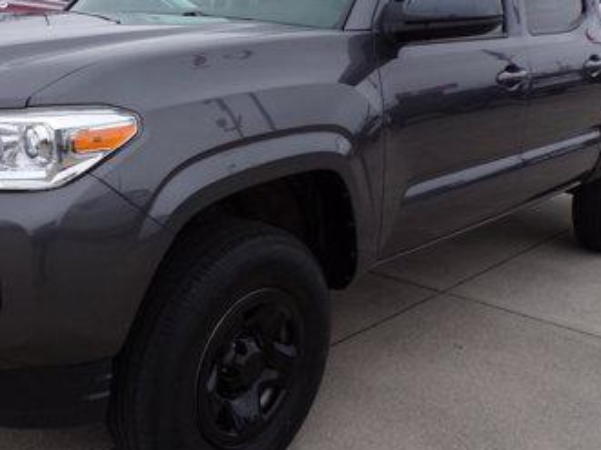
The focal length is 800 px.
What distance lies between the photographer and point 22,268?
1.81m

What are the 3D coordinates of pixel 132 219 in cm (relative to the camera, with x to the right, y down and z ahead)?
(-41, -1, 193)

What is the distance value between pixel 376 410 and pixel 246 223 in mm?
1056

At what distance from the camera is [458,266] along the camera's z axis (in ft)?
15.6

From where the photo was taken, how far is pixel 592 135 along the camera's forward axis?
4.41 m

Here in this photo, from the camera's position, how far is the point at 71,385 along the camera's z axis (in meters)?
2.01

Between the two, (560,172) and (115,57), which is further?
(560,172)

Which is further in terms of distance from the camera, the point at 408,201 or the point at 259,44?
the point at 408,201

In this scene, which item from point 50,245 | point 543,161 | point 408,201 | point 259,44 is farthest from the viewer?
point 543,161

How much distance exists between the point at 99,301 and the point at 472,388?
1.85m

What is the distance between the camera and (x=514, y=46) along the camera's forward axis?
3583mm

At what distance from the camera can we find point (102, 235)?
6.17ft

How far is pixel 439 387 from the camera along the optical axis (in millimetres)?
3294

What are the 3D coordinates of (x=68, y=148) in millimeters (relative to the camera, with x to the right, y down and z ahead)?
(-555, -182, 1873)

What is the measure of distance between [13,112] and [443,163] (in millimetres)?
1776

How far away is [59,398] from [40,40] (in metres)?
1.02

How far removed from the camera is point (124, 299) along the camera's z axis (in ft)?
6.46

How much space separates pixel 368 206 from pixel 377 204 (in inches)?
2.5

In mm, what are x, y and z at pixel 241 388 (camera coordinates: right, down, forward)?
(-183, 498, 2487)

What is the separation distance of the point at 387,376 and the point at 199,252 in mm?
1403

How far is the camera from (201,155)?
209 centimetres

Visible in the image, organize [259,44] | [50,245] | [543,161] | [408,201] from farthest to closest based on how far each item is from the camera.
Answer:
[543,161], [408,201], [259,44], [50,245]

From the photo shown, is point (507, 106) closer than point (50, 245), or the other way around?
point (50, 245)
